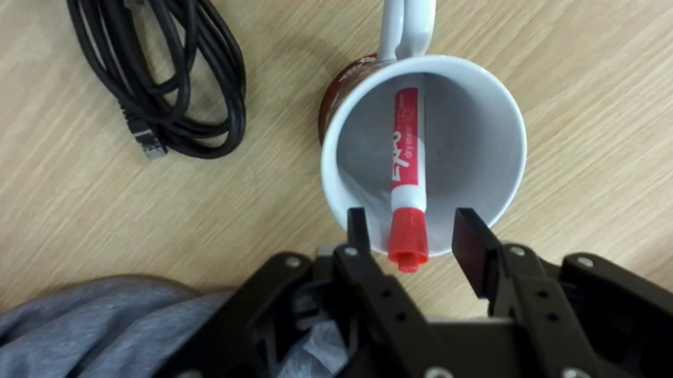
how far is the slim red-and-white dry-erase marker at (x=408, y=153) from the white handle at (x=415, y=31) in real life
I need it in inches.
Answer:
around 2.1 inches
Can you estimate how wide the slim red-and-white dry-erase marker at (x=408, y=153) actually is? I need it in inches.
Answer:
around 0.6 inches
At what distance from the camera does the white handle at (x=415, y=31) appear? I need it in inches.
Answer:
around 6.1 inches
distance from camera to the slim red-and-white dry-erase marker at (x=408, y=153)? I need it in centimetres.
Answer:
around 18.2 centimetres
